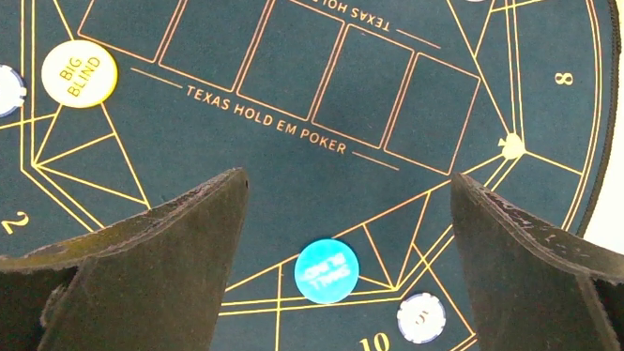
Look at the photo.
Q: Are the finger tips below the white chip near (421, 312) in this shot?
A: no
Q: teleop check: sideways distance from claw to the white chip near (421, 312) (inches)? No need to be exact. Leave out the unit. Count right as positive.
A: 2
